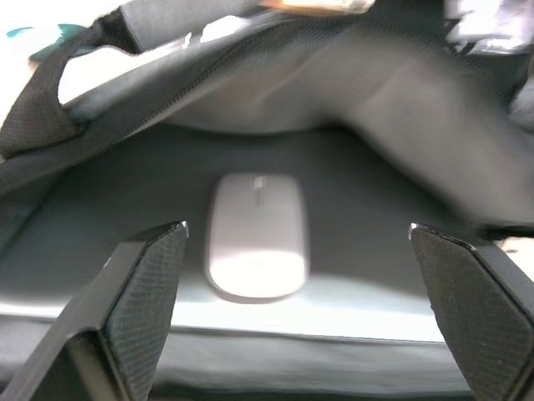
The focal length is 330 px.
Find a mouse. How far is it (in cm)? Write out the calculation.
Position in the image: (259, 230)
Endpoints: (209, 236), (306, 236)
Span in pixels = 306 - 209 = 97 px
Real span ≈ 6.1 cm
Depth = focal length × real span / span in pixels = 330 × 6.1 / 97 = 20.8 cm
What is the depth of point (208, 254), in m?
0.196
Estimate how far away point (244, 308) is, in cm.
17.9
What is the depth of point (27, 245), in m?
0.190
